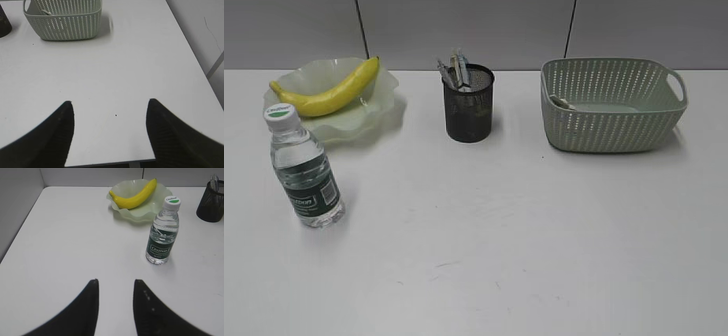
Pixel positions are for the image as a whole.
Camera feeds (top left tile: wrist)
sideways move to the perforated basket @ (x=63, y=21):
Left 0.11 meters
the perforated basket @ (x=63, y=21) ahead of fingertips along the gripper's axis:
0.36 meters
